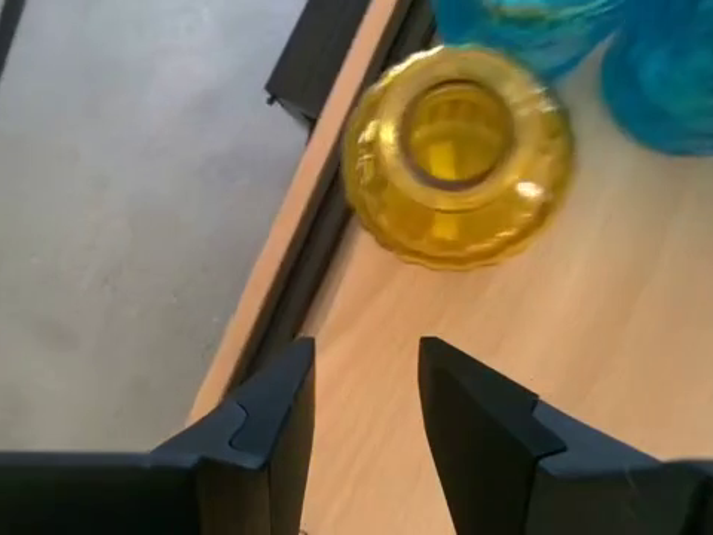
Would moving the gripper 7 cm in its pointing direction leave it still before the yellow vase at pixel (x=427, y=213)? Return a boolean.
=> False
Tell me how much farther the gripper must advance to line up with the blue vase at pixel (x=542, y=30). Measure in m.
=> 0.043 m.
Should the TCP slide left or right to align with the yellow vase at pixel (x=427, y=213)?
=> Right.
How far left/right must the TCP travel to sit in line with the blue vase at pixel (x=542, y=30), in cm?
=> 4.8 cm to the right.
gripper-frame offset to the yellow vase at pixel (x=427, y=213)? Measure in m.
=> 0.018 m to the right / 0.027 m up / 0.029 m forward.
